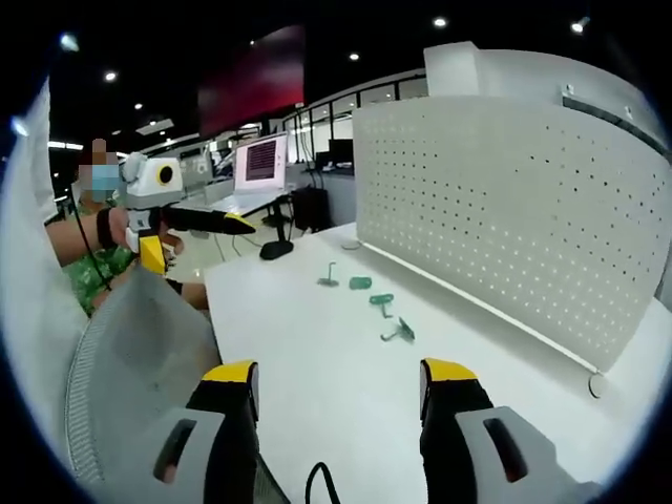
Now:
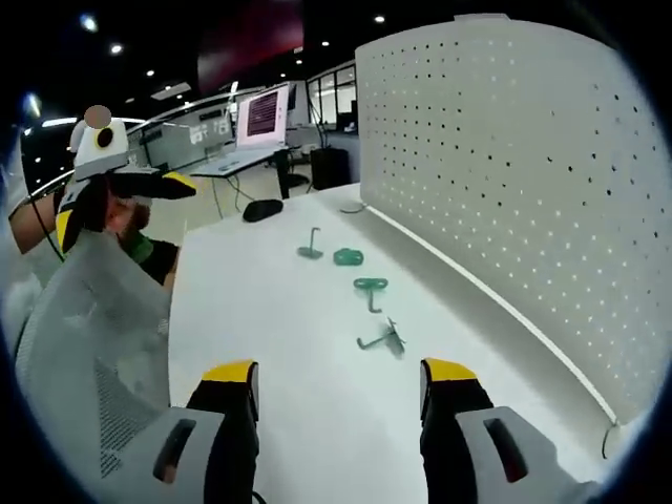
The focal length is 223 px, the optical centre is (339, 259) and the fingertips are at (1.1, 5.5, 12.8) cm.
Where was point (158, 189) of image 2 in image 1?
[218, 226]
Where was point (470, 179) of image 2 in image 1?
[449, 217]
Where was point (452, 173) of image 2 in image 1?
[436, 215]
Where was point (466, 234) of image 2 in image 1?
[456, 262]
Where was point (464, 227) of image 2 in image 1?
[453, 257]
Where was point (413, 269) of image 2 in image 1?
[410, 287]
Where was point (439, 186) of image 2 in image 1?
[426, 225]
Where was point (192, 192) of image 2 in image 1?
[251, 230]
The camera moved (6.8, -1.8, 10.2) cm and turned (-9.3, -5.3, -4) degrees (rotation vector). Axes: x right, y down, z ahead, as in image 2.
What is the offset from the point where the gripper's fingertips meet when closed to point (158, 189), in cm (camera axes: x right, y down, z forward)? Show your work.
Match in image 1: (218, 226)
Lens distortion: too large to triangulate
Estimated depth: about 16.6 cm
Right of the camera: about -19.1 cm
Down from the camera: about -7.4 cm
From the fingertips = (right, down, depth) - fingertips = (-19.1, -7.4, 16.6) - (1.1, 5.5, 12.8) = (-20.2, -12.9, 3.8) cm
Between the fingers? no
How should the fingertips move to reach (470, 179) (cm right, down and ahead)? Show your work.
Match in image 1: (449, 217)
Lens distortion: too large to triangulate
Estimated depth: about 23.9 cm
Right of the camera: about 17.0 cm
Down from the camera: about -10.5 cm
From the fingertips = (right, down, depth) - fingertips = (17.0, -10.5, 23.9) - (1.1, 5.5, 12.8) = (15.9, -16.0, 11.1) cm
Between the fingers? no
